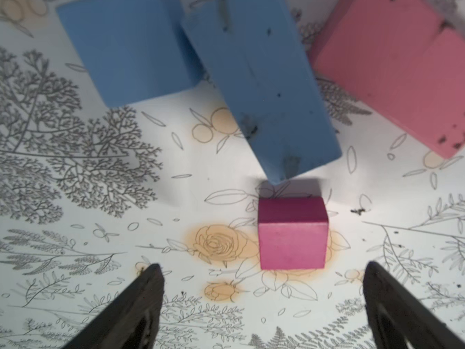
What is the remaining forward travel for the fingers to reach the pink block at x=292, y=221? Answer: 1.0 cm
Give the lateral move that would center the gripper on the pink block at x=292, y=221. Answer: Right: 1.3 cm
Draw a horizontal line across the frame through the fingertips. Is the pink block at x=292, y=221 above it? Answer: Yes
